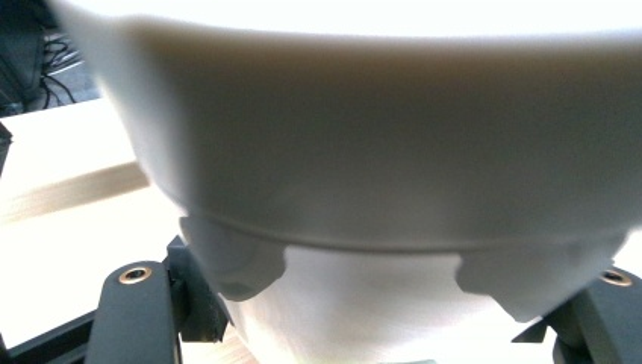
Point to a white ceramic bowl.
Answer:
(364, 152)

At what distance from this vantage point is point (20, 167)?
0.319 metres

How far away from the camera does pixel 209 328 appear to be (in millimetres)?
80

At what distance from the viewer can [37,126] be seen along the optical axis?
1.175 feet

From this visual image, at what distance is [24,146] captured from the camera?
1.106 feet

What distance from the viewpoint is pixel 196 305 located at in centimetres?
7.9

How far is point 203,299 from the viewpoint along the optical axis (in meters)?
0.079
